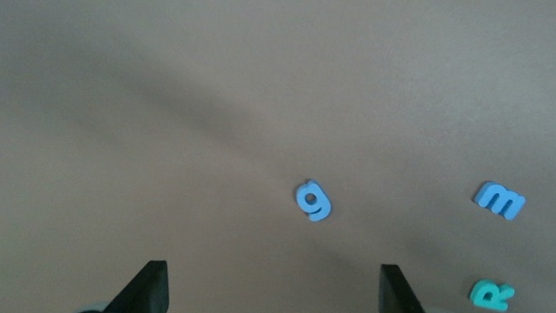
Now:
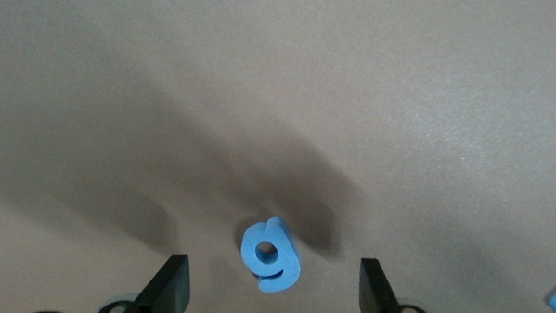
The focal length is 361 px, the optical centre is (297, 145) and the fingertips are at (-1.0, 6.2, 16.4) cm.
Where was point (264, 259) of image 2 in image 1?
[309, 203]
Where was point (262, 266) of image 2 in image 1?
[308, 206]
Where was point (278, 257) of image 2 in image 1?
[317, 201]
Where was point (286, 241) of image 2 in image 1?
[321, 192]
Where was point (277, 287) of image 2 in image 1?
[318, 218]
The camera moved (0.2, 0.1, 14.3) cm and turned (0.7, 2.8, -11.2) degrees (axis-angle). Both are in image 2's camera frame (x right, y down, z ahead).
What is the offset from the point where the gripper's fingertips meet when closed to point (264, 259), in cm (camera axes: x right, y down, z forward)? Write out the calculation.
Match in image 1: (309, 203)
Lens distortion: small
With the camera's turn undone = (309, 203) rotated by (-0.7, -2.8, 11.2) degrees = (280, 207)
Parallax in y = 207 - 259 = -52 px
Pixels from centre = 207 - 145 = 62 px
Depth = (focal length * move down - pixels from centre * move ahead) / parallax = (361 * 0.1 - 62 * 14.3) / (-52) = (36.1 - 886.6) / (-52) = -850.5 / (-52) = 16.4 cm
Right of the camera = (x - centre x) * depth / focal length = (264 - 297) * 16.4 / 361 = -1.5 cm
Down from the camera = (y - centre y) * depth / focal length = (259 - 145) * 16.4 / 361 = 5.2 cm
From the fingertips = (right, down, depth) - fingertips = (-1.5, 5.2, 16.4) - (-1.0, 6.2, 16.4) = (-0.5, -1.0, 0.0) cm
Between the fingers? maybe
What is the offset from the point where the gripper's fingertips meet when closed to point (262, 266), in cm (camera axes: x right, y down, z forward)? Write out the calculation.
Match in image 1: (308, 206)
Lens distortion: small
With the camera's turn undone = (308, 206) rotated by (-0.7, -2.8, 11.2) degrees = (278, 210)
Parallax in y = 210 - 266 = -56 px
Pixels from centre = 210 - 145 = 65 px
Depth = (focal length * move down - pixels from centre * move ahead) / parallax = (361 * 0.1 - 65 * 14.3) / (-56) = (36.1 - 929.5) / (-56) = -893.4 / (-56) = 16.0 cm
Right of the camera = (x - centre x) * depth / focal length = (262 - 297) * 16.0 / 361 = -1.6 cm
Down from the camera = (y - centre y) * depth / focal length = (266 - 145) * 16.0 / 361 = 5.4 cm
From the fingertips = (right, down, depth) - fingertips = (-1.6, 5.4, 16.0) - (-1.0, 6.2, 16.4) = (-0.6, -0.8, -0.4) cm
Between the fingers? yes
